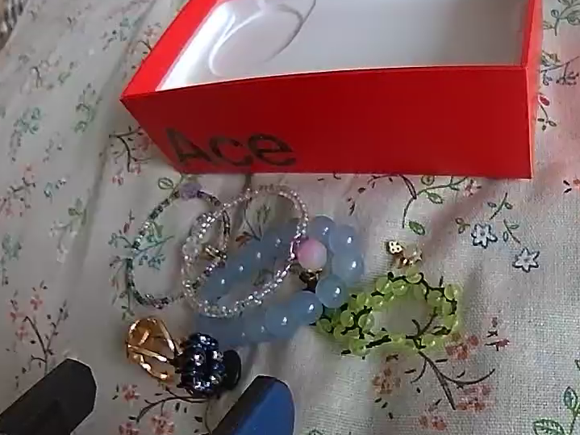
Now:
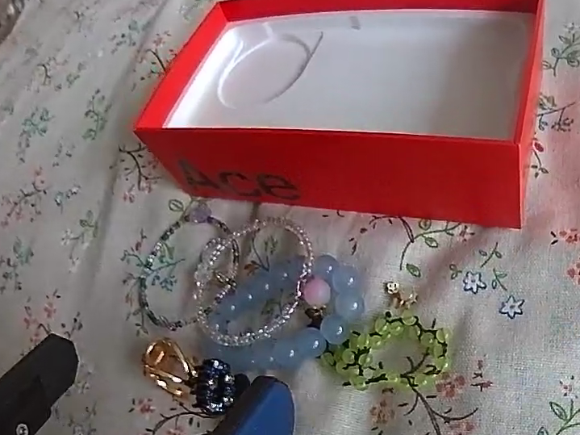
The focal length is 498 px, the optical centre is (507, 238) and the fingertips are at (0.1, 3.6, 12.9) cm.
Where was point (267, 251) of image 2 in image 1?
[259, 220]
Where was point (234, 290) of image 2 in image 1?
[224, 262]
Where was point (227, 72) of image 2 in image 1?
[219, 45]
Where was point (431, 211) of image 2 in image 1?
[434, 165]
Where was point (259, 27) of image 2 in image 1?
[251, 0]
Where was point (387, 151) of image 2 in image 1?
[385, 91]
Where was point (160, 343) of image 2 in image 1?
[144, 321]
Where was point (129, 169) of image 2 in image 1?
[118, 152]
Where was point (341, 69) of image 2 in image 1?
[336, 31]
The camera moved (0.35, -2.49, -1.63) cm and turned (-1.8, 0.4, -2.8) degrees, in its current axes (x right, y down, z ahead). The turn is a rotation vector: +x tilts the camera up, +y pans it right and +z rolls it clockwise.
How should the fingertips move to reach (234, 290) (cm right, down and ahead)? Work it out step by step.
Same point in image 1: (224, 262)
Lens distortion: too large to triangulate
Depth by eye ~ 19.9 cm
Right of the camera ~ -12.3 cm
Down from the camera ~ 2.3 cm
From the fingertips = (right, down, depth) - fingertips = (-12.3, 2.3, 19.9) - (0.1, 3.6, 12.9) = (-12.4, -1.3, 7.0) cm
Between the fingers? no
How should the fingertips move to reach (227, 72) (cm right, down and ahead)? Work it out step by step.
Same point in image 1: (219, 45)
Lens distortion: too large to triangulate
Depth by eye ~ 21.9 cm
Right of the camera ~ -14.6 cm
Down from the camera ~ -8.6 cm
From the fingertips = (right, down, depth) - fingertips = (-14.6, -8.6, 21.9) - (0.1, 3.6, 12.9) = (-14.7, -12.2, 9.0) cm
Between the fingers? no
